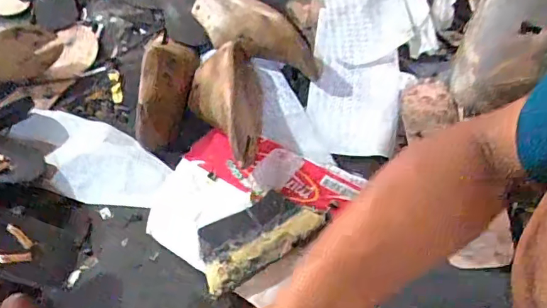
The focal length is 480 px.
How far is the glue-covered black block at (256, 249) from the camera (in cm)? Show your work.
Edges: (208, 290), (326, 211)
Real span: about 16.7 cm
Span in the image = sqrt((326 - 208)^2 + (290 - 211)^2) = 142 px
Distance from the camera = focal length * real span / span in the image = 480 * 16.7 / 142 = 56.5 cm
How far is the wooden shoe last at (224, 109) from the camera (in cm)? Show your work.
Edges: (238, 41), (238, 166)
Real span: about 16.5 cm
Span in the image = 166 - 41 = 125 px
Distance from the camera = focal length * real span / span in the image = 480 * 16.5 / 125 = 63.4 cm
